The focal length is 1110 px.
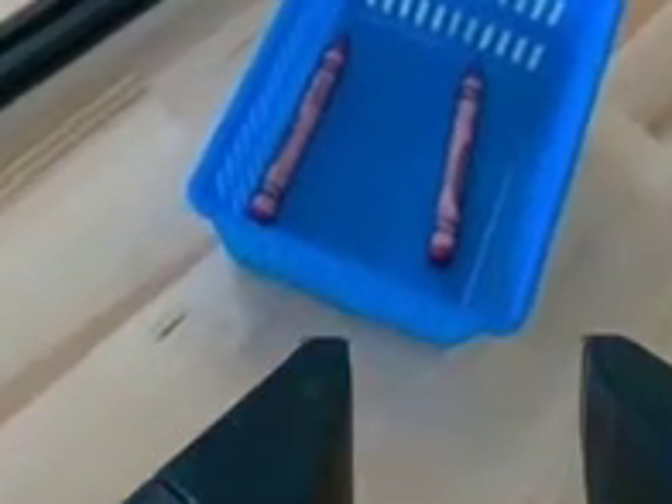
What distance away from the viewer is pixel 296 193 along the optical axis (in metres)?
0.42

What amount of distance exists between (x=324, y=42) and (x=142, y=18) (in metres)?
0.07

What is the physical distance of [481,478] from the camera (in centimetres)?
38.4

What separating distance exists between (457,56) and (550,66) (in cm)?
3.9

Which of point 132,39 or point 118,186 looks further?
point 132,39

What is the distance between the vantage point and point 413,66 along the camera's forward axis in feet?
1.48

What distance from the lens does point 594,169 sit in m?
0.44

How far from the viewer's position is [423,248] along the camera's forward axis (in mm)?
416

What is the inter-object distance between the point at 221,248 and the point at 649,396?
1.063 ft

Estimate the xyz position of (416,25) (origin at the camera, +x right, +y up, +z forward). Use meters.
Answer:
(0.033, 0.093, 0.453)

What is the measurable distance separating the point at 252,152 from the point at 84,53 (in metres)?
0.09

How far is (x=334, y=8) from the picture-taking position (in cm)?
43.8

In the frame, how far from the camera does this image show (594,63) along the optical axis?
0.40 meters

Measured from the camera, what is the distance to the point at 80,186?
41.0cm

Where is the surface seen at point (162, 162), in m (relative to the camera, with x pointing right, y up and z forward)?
(-0.065, 0.034, 0.419)

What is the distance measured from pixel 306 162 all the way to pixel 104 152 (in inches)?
2.98

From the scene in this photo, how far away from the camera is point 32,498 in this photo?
36.2cm

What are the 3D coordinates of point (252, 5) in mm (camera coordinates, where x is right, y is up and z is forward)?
(-34, 102, 455)

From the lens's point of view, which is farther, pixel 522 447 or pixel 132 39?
pixel 132 39

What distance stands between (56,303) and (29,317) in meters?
0.01
